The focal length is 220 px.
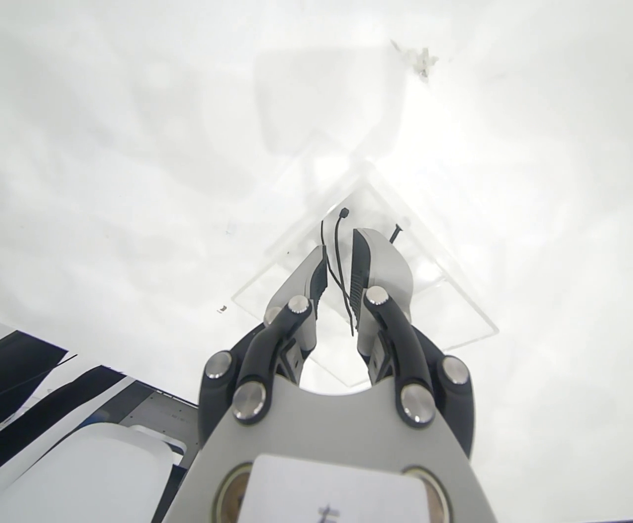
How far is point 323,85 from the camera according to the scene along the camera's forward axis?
10.0 cm

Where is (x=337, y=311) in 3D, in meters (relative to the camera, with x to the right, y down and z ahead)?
(0.001, 0.051, 0.168)

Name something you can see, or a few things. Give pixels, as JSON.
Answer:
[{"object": "clear plate", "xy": [445, 297]}]

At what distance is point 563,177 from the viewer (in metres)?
0.103

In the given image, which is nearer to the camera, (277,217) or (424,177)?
(424,177)

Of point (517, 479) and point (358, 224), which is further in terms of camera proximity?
point (517, 479)

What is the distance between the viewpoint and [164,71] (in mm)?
107

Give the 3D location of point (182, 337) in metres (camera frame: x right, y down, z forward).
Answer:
(-0.150, 0.091, 0.215)

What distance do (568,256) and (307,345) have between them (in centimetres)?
14.7

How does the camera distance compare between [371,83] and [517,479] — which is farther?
[517,479]

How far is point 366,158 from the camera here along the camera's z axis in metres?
0.112

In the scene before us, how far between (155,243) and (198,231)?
41 mm

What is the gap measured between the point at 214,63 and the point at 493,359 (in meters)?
0.254

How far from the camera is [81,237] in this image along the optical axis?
0.553 feet

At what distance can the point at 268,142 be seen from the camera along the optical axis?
116mm

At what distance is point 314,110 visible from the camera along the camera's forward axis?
0.105m

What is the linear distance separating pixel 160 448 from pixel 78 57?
446 millimetres

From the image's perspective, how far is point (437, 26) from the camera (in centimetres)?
8.5
